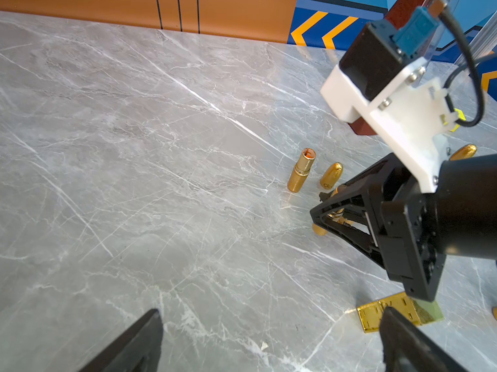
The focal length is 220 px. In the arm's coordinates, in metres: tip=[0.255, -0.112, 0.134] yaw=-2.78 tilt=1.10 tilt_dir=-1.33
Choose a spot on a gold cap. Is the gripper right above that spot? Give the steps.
Gold cap: pixel (331, 176)
Spot straight below the gripper: (240, 341)
Offset right in the picture ≈ 0.099 m
Offset up in the picture ≈ 0.168 m
Picture right, in the arm's axes = (cos(yaw), sin(yaw)) = (cos(-2.78), sin(-2.78)) = (-0.935, -0.354)
Picture up, in the arm's axes = (-sin(yaw), cos(yaw)) = (0.354, -0.935)
Move = offset right * picture right + offset up * picture up = 0.099 * (-0.935, -0.354) + 0.168 * (0.354, -0.935) = (-0.033, -0.192) m
Goal = tip + move = (0.255, -0.112) + (-0.033, -0.192) = (0.222, -0.304) m
Length of the move = sqrt((-0.033)^2 + (-0.192)^2) = 0.195 m
Lined up (within 0.02 m)? 0.195 >= 0.02, so no
